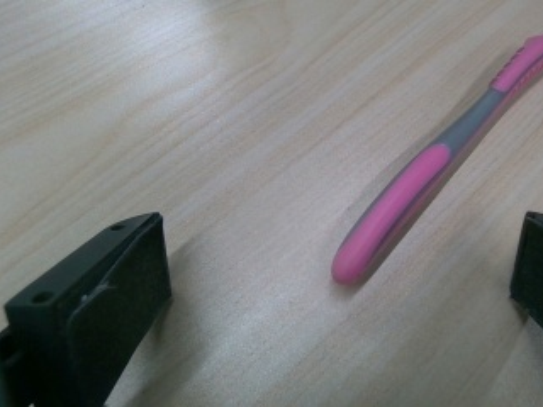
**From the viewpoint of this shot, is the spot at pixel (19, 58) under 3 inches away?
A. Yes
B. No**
B

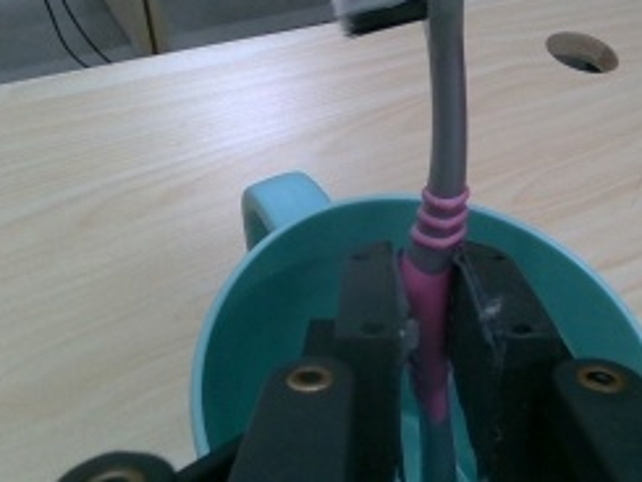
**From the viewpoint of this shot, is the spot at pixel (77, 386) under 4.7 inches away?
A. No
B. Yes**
A

